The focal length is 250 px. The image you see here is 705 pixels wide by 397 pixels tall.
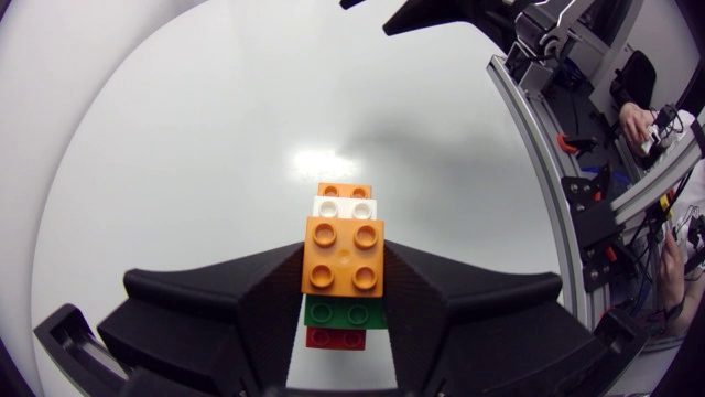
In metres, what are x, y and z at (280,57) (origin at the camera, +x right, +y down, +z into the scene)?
(-0.101, -0.203, 0.377)

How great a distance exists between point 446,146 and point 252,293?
303 millimetres

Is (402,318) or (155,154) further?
(155,154)

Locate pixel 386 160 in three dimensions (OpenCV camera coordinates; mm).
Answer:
(52, -21, 282)

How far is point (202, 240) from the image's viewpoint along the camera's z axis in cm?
22.5

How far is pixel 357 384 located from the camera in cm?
16.7

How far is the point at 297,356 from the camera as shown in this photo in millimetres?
179

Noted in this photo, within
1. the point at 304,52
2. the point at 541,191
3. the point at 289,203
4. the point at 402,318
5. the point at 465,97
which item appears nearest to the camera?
the point at 402,318

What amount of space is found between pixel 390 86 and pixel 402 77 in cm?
3.5

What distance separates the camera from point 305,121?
30.6 cm

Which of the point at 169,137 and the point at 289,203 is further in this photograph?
the point at 169,137

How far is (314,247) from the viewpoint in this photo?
0.318 ft

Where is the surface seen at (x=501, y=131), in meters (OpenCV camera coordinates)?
(0.245, -0.072, 0.320)

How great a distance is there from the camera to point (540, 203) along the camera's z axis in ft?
0.859

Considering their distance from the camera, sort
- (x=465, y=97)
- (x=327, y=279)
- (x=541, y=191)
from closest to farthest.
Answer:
(x=327, y=279) < (x=541, y=191) < (x=465, y=97)

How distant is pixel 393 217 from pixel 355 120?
0.133 m

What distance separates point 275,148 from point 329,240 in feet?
0.690

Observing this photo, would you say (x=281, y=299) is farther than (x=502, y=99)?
No

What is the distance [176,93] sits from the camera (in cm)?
33.5

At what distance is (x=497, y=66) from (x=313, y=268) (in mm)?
472

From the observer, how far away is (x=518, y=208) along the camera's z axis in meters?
0.257

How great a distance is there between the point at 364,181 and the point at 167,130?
0.285 m

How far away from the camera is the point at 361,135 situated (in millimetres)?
299
